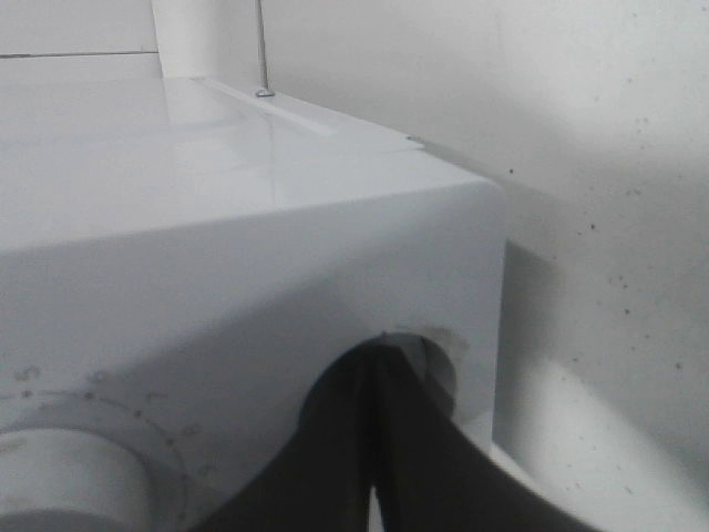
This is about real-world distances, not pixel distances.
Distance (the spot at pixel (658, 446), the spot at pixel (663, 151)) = 6 cm
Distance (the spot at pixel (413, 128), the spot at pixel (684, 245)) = 9 cm
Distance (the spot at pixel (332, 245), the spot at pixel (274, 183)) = 2 cm
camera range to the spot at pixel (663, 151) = 10 cm
